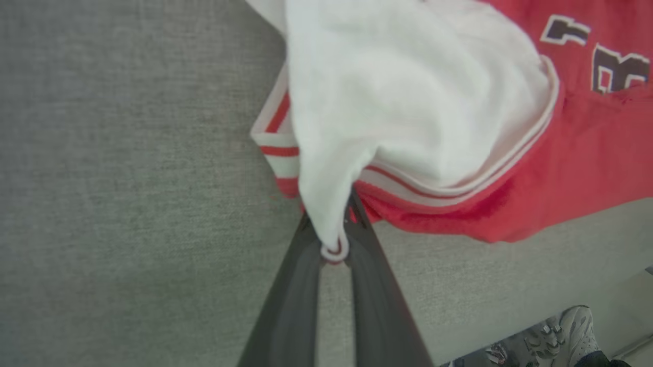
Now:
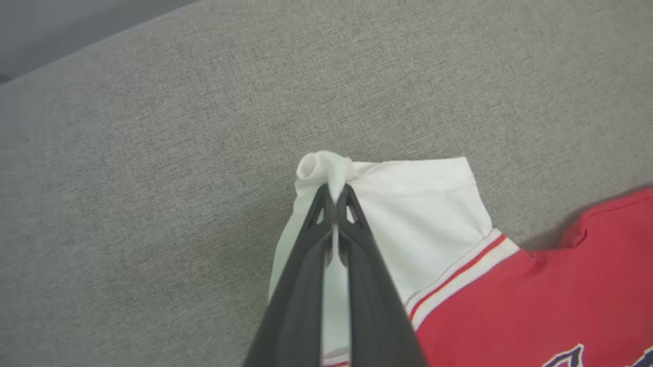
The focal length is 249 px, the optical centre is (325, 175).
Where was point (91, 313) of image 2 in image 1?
out of view
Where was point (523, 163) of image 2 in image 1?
out of view
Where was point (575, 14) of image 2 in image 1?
out of view
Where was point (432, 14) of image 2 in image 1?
out of view
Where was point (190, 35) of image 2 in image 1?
out of view
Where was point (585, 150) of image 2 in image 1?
out of view
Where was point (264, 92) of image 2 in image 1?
out of view
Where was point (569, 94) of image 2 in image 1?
out of view
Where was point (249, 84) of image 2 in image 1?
out of view
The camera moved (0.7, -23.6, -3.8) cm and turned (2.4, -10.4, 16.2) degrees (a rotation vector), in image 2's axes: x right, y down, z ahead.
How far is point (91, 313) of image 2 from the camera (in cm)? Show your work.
Same point in image 1: out of view, so can't triangulate
Depth ~ 13.2 cm
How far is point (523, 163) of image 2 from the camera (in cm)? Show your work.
Same point in image 1: out of view, so can't triangulate
Depth ~ 16.1 cm
